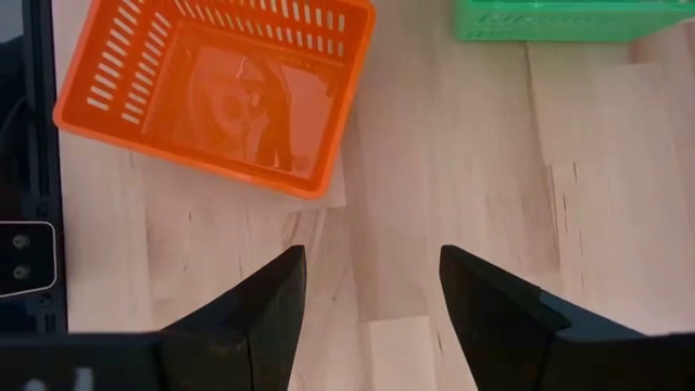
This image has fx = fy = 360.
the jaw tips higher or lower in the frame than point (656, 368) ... Higher
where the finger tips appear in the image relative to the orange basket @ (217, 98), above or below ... Below
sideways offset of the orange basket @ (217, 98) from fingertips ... Left by 9.9 cm
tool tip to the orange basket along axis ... 15.1 cm
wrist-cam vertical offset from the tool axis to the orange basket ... Up by 3.5 cm
